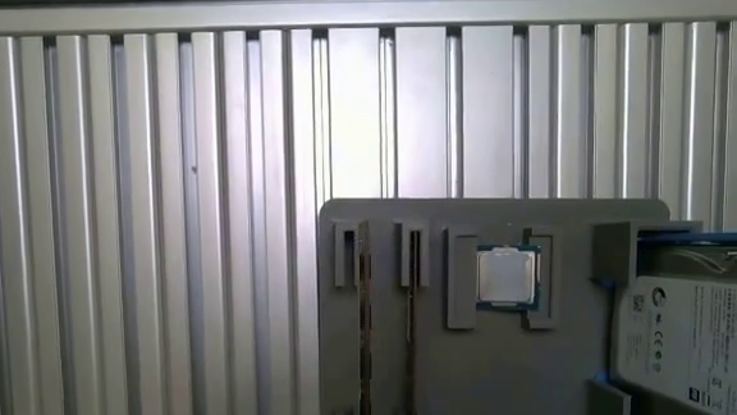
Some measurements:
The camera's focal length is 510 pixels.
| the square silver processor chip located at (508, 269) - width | 3.4 cm |
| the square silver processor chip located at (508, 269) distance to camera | 28.7 cm |
